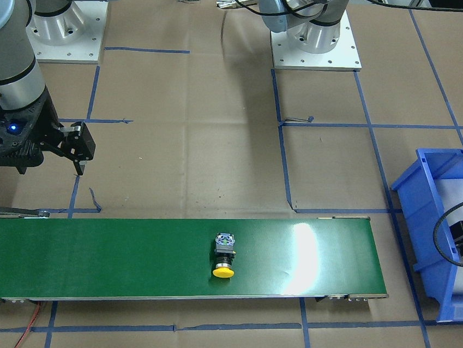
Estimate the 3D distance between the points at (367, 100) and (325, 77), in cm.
13.2
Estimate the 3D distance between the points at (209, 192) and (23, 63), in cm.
53.5
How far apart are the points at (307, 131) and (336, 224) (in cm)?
28.5
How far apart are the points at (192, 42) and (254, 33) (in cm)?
18.9
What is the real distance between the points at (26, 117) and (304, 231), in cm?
54.9
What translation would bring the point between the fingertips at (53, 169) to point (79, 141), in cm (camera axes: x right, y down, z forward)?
6.9, -4.2, -7.2
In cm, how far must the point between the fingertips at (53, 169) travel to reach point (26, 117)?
17.1
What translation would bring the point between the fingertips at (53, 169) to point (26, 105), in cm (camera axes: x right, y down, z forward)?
3.2, -8.4, -15.1
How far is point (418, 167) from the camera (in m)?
0.800
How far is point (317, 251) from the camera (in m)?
0.753
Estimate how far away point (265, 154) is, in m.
0.940
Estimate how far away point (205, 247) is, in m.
0.748
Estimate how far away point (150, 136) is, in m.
0.946
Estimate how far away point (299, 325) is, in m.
0.746
